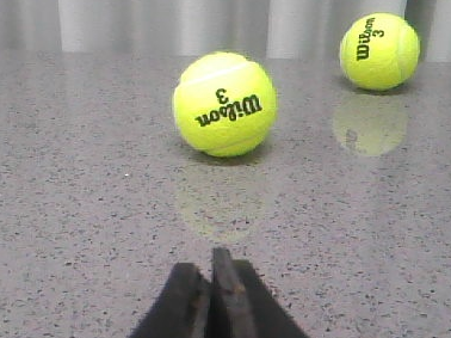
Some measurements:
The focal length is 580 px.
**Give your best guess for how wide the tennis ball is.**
Somewhere near 6.8 cm.

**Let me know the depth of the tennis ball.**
The camera is 36.0 cm from the tennis ball.

